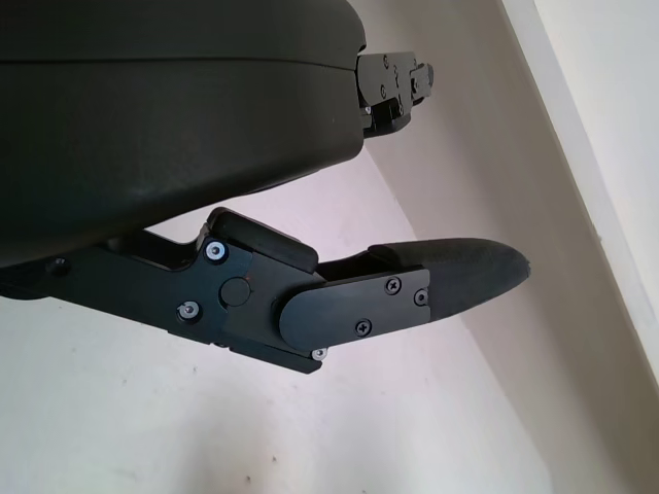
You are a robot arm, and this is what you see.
Question: How long would a straight line from the point at (616, 146) to the point at (136, 422) be? Give it in centimeters. Reply in plain English.
Answer: Going straight from the point at (616, 146) to the point at (136, 422) covers 58.5 cm.

Question: Depth reading at the point at (616, 146)? Give it in centimeters. Reply in plain English.
Answer: The estimated depth of the point at (616, 146) from the camera is 50.1 cm.

Question: Give me the difference in range between the point at (649, 233) and the point at (79, 408), the first being farther. Give it in centimeters. Reply in plain English.
Answer: Relative to the camera, the point at (649, 233) is deeper than the point at (79, 408) by 36.3 cm.

Question: I need the actual distance from the point at (169, 451) to the point at (79, 408), not the on-screen one. Give it in centimeters. Reply in plain English.
Answer: The point at (169, 451) and the point at (79, 408) are 5.0 cm apart.

Question: Quick one: depth of the point at (136, 422)? Give it in centimeters. Reply in plain English.
Answer: The camera is separated from the point at (136, 422) by 19.0 cm.

Question: The point at (151, 466) — depth? Give it in centimeters. Reply in plain English.
Answer: From where the picture was taken, the point at (151, 466) is about 18.9 cm away.

